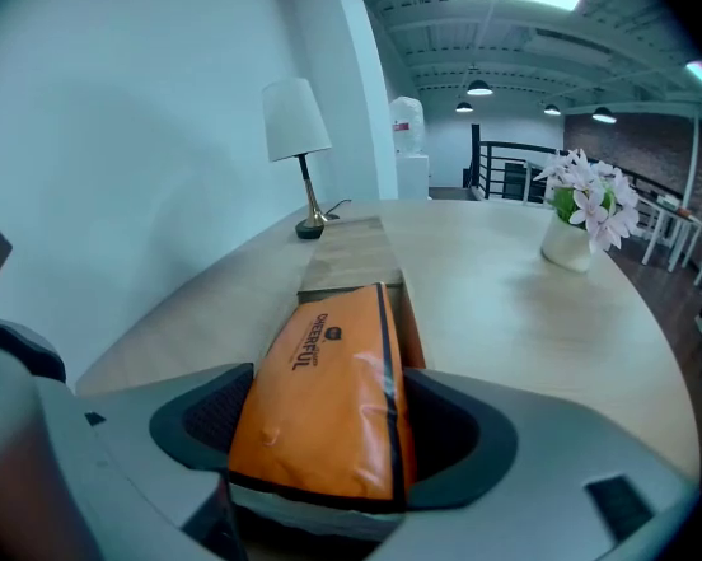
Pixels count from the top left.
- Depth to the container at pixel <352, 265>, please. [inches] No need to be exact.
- ~9 in.
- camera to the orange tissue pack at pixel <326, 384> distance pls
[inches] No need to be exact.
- ~3 in.
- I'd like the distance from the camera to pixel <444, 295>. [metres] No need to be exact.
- ~0.27 m.
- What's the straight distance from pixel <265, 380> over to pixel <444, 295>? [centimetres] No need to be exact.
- ~25 cm.
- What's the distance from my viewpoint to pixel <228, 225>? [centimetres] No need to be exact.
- ~51 cm.
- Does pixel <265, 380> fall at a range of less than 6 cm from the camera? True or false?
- False.
